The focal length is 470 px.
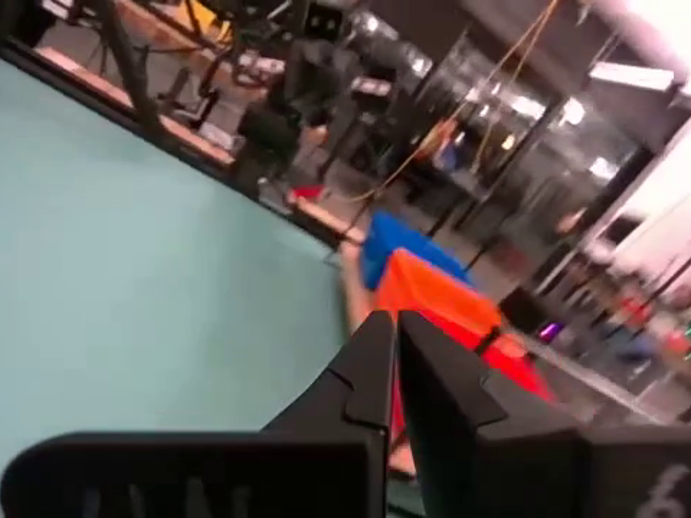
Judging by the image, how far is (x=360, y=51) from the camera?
54.2 cm

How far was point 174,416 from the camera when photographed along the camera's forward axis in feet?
1.065

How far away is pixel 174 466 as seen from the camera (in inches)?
1.38

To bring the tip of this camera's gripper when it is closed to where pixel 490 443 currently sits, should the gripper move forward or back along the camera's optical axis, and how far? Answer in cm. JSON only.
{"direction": "back", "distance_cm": 5.6}

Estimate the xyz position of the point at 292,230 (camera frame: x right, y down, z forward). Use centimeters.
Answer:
(-8.0, -4.3, 73.2)

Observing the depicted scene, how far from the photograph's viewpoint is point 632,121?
347.2 cm

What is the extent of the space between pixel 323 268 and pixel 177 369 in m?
0.339

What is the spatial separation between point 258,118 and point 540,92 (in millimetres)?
3408

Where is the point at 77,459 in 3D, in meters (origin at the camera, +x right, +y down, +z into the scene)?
(-0.020, 0.015, 0.035)

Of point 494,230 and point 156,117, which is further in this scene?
point 494,230

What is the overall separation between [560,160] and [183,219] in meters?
3.678

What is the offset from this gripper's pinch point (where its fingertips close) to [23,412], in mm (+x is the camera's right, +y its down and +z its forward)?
(-196, 68, 161)

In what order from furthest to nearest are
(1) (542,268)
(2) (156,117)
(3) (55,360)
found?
(1) (542,268) → (2) (156,117) → (3) (55,360)

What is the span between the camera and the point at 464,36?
131.80 inches

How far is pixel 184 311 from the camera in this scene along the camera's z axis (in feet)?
1.398

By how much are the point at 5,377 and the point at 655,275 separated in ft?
12.929

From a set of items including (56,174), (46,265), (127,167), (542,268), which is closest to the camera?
(46,265)

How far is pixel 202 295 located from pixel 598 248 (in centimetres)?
379.2

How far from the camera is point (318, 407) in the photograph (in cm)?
6.4

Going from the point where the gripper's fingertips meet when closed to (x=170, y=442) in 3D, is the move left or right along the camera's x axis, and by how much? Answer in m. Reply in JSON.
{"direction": "left", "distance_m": 0.027}

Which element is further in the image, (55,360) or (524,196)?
(524,196)

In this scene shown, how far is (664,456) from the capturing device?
34 millimetres

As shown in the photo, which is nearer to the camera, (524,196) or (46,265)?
(46,265)

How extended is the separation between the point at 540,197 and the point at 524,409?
403.7cm

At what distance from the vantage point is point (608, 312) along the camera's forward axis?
3441mm

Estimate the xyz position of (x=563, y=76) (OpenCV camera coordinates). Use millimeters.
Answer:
(1627, -1356, 3429)

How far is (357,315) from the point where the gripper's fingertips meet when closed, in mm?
419
